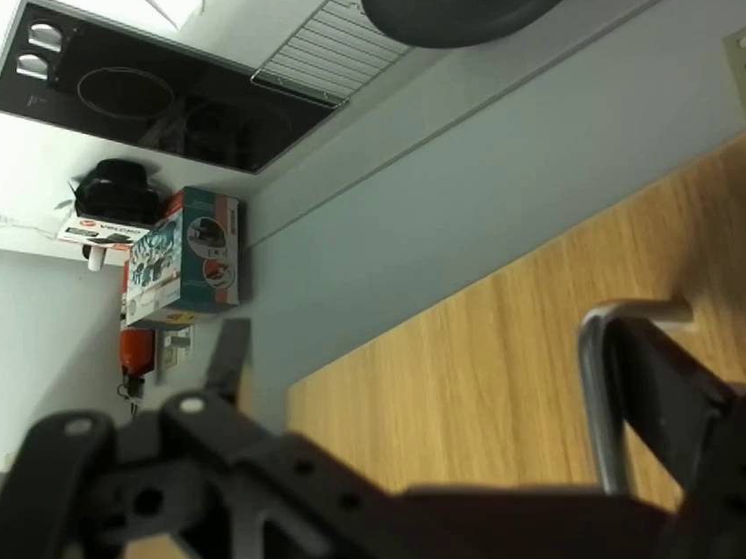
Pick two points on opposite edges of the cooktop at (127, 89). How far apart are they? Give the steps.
Real size ≈ 49.3 cm
Edges: (4, 48), (292, 144)
Size in pixels = sqrt((292 - 4)^2 + (144 - 48)^2) = 304 px
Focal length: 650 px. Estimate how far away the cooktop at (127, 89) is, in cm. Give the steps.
Distance from the camera = focal length * real size / size in pixels = 650 * 49.3 / 304 = 105.4 cm
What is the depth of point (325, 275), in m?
1.14
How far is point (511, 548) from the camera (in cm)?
8.5
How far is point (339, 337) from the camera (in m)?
1.09
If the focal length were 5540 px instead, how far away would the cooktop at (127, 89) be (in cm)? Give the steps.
Distance from the camera = focal length * real size / size in pixels = 5540 * 49.3 / 304 = 898.4 cm
